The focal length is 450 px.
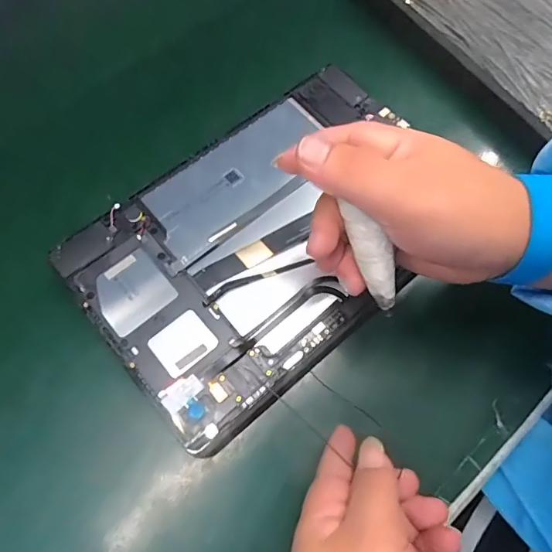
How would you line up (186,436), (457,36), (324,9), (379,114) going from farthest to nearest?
(324,9)
(457,36)
(379,114)
(186,436)

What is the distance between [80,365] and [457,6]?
0.390 m

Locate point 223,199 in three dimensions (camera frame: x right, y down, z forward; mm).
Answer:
(-33, -49, 289)

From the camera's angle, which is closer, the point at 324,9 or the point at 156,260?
the point at 156,260

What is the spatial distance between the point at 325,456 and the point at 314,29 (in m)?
0.385

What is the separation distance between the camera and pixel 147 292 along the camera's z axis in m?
0.269

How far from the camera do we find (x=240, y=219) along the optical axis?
0.932ft

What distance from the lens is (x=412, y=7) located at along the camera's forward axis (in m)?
0.363

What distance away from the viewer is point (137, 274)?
27.2cm

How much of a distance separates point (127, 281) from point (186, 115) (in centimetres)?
31.6

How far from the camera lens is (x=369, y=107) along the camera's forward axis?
12.56 inches

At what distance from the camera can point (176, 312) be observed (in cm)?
26.5

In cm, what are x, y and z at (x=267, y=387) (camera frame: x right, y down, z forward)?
(-0.5, 6.2, 24.9)

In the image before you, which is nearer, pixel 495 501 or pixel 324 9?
pixel 495 501

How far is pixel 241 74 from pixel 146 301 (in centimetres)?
34.4

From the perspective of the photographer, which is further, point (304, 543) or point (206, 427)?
point (206, 427)

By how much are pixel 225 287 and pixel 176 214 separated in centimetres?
5.9

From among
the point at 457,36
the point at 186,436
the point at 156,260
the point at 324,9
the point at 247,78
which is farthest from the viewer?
the point at 247,78

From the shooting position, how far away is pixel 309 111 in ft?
1.039

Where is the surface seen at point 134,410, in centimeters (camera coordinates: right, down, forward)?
(-8.7, 8.3, 27.6)

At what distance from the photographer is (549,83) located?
340 mm

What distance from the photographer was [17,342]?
28.2 cm

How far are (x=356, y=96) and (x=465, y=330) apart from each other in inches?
6.99
